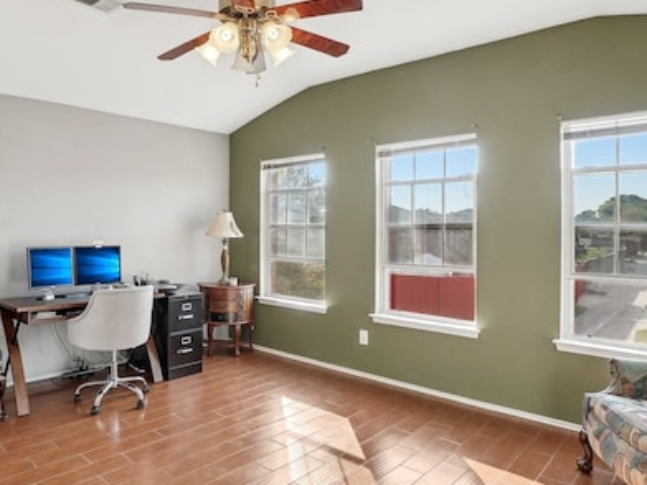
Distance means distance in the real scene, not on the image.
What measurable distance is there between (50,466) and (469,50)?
13.1 feet

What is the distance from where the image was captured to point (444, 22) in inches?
135

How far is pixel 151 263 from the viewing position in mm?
4878

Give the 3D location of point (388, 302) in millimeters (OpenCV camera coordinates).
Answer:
(541, 519, 4475)

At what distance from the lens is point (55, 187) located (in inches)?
160

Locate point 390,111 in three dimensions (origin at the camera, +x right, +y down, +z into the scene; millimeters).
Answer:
(551, -1137, 4305)

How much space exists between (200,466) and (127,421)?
2.82ft

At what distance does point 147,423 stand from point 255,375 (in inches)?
51.8

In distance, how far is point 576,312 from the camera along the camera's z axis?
11.8ft

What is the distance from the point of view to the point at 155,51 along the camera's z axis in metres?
3.61

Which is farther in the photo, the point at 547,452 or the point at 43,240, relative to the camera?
the point at 43,240

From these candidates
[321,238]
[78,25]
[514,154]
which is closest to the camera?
[78,25]

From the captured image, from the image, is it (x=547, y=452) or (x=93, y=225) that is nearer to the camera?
(x=547, y=452)

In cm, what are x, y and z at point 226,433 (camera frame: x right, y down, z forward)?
(-65, 125, 326)

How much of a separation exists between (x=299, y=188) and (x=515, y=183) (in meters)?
2.13

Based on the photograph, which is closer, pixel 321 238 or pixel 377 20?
pixel 377 20

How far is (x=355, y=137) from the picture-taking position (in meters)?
4.54

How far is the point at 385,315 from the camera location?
4.39 m

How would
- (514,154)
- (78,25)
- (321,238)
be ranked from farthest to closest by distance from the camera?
(321,238) → (514,154) → (78,25)

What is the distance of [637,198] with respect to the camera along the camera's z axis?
3.37 metres

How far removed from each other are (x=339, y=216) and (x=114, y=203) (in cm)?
217

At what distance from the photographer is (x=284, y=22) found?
2.37 m

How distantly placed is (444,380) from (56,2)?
3.85 m
